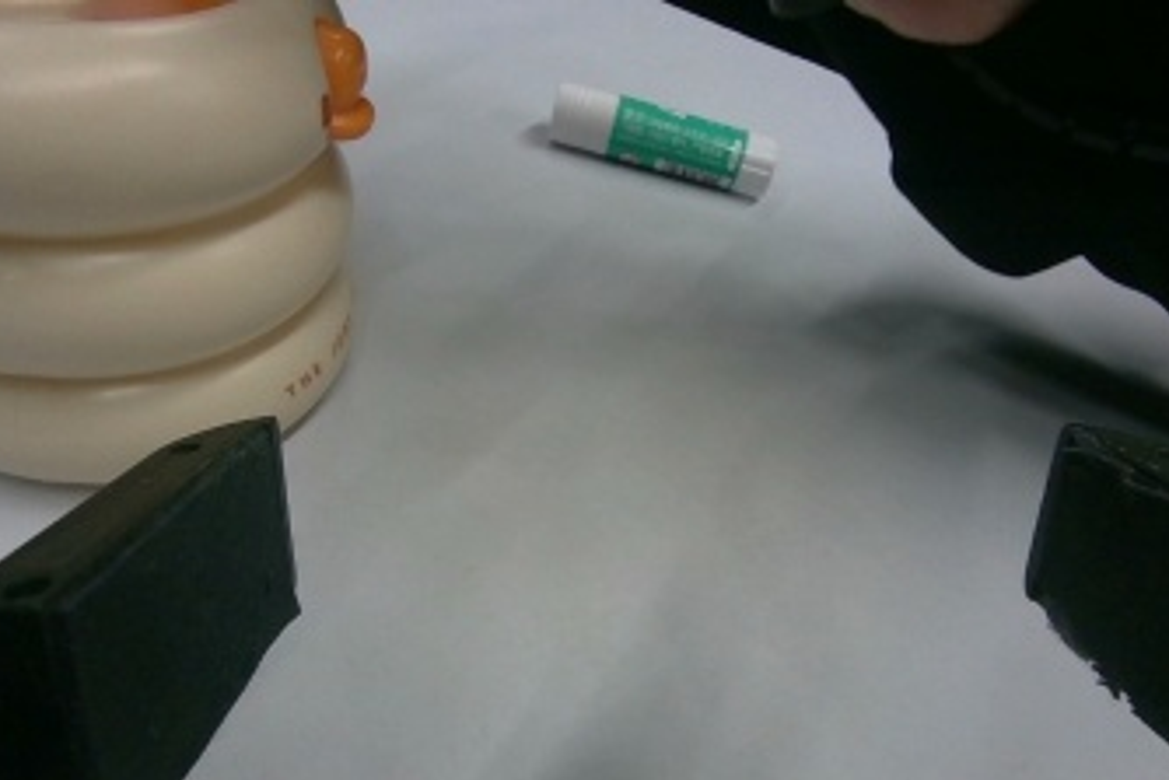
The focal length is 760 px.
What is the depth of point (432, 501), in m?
0.188
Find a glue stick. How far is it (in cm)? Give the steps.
Pixel: (663, 141)
Edge pixels: (555, 110), (771, 170)
Apparent span = √((771 − 555)² + (170 − 110)²) = 224 px
Physical span ≈ 9.5 cm
Distance from the camera = focal length × physical span ÷ apparent span = 760 × 9.5 ÷ 224 = 32.2 cm
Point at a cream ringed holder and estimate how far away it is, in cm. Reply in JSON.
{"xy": [92, 264], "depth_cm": 12.9}
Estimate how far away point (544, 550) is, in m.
0.185
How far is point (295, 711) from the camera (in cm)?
14.7
